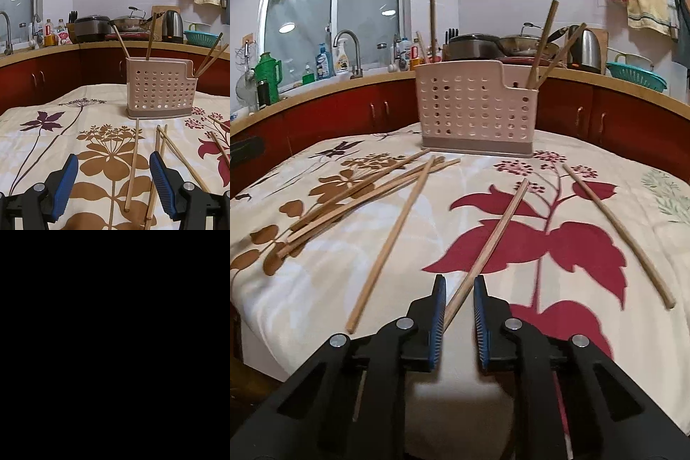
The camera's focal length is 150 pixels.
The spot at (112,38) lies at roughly 982 millimetres from the camera.
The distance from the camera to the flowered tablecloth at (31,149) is 281 millimetres.
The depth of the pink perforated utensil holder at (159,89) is 351 millimetres.
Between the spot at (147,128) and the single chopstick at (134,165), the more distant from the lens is the spot at (147,128).
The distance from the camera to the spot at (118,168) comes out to 241 millimetres.
